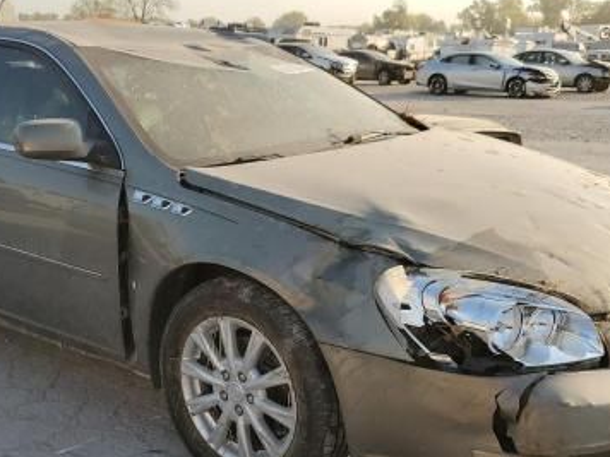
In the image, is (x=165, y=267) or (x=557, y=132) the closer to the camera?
(x=165, y=267)

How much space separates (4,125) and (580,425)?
278 cm

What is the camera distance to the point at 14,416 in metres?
3.69

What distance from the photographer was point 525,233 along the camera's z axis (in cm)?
297

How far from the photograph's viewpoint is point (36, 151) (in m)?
3.28

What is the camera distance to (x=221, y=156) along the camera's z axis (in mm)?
3466

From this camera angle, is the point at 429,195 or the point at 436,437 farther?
the point at 429,195

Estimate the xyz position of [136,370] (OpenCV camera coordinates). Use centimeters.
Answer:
(-70, 59, 348)

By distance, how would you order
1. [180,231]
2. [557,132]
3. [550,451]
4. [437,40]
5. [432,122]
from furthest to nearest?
[437,40]
[557,132]
[432,122]
[180,231]
[550,451]

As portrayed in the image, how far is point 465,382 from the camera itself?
2556 millimetres

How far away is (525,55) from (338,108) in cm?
2992

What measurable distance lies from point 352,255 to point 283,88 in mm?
1687

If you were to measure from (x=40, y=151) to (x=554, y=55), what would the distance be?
103 ft

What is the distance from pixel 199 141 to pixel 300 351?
1129 millimetres

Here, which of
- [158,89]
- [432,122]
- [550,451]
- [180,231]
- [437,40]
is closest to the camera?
[550,451]

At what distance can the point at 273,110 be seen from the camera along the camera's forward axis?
401cm

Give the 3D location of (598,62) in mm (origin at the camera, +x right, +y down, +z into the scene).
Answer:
(10576, -5990, 31771)

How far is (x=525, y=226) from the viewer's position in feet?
9.92

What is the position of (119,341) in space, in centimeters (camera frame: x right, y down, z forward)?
(-76, 46, 345)

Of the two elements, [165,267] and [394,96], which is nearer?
[165,267]

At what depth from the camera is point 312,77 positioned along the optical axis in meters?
4.55

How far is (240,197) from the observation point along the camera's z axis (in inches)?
120

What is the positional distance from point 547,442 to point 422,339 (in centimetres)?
46
